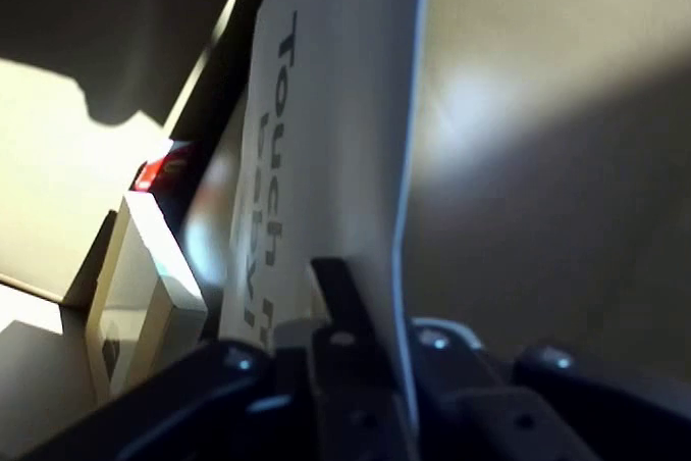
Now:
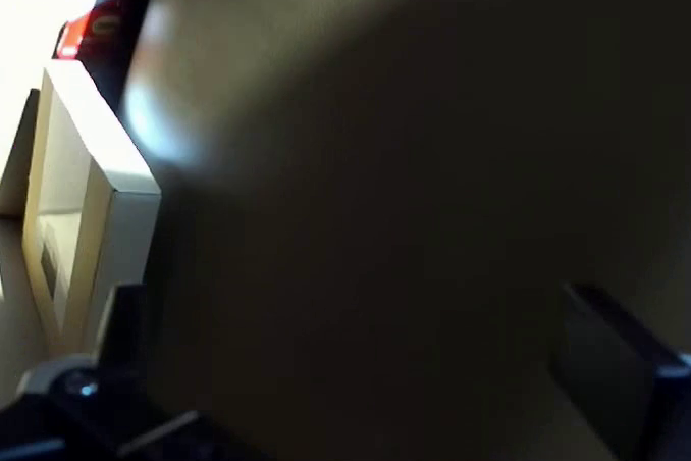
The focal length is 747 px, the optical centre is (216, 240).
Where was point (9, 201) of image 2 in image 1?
[78, 296]
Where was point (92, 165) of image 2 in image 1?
[157, 281]
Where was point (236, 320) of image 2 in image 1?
hidden
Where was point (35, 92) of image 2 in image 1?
[113, 213]
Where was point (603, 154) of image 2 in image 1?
[501, 322]
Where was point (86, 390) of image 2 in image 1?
on the gripper
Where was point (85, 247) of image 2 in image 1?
[144, 342]
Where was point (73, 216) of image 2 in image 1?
[137, 317]
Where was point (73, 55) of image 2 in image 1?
[147, 188]
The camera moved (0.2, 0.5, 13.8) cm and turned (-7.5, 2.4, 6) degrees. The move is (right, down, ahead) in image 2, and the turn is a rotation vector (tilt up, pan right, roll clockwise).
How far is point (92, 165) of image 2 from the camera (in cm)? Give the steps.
In image 1: (157, 281)
Lens distortion: small
Corrected for the turn = (157, 281) rotated by (7.5, -2.4, -6) degrees = (125, 191)
Disparity in x = 125 − 92 = 33 px
Pixels from centre = 125 − 216 = -91 px
Depth = (focal length × move right − pixels from centre × move ahead) / disparity = (747 × 0.2 − (-91) × 13.8) / 33 = (149.4 − (-1255.8)) / 33 = 1405.2 / 33 = 42.6 cm
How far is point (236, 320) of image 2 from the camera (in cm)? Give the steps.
In image 1: hidden, so can't triangulate
Estimated depth ≈ 36.7 cm
